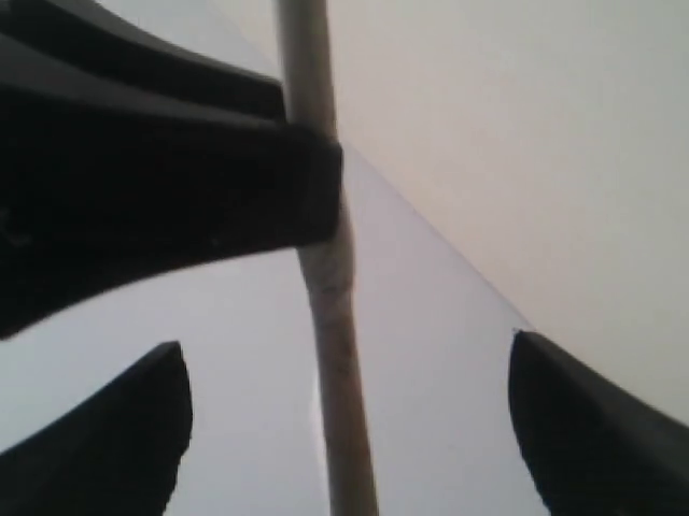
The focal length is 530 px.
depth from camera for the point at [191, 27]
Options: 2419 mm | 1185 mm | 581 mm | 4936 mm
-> 581 mm
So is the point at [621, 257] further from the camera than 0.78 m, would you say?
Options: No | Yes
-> No
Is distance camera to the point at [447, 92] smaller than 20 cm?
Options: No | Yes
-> No
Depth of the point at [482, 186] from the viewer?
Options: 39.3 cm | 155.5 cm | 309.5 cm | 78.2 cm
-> 39.3 cm
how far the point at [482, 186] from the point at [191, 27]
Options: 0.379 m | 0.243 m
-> 0.379 m
